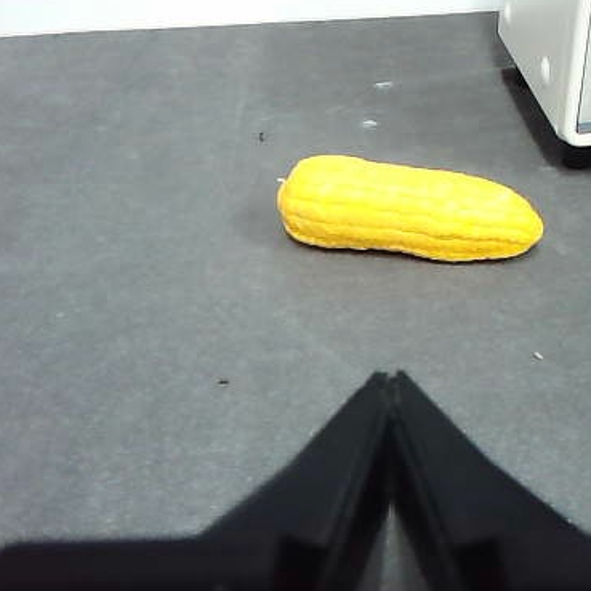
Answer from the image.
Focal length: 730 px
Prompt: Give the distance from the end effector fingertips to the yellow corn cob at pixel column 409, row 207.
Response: 9 inches

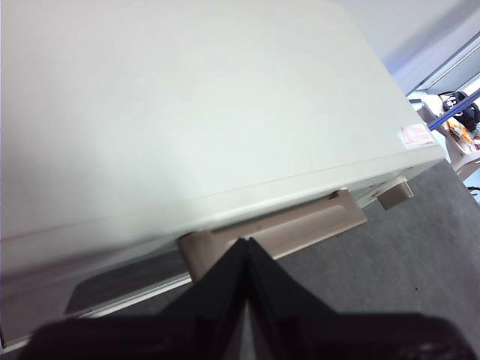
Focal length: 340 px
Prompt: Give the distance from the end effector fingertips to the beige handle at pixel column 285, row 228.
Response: 3 inches

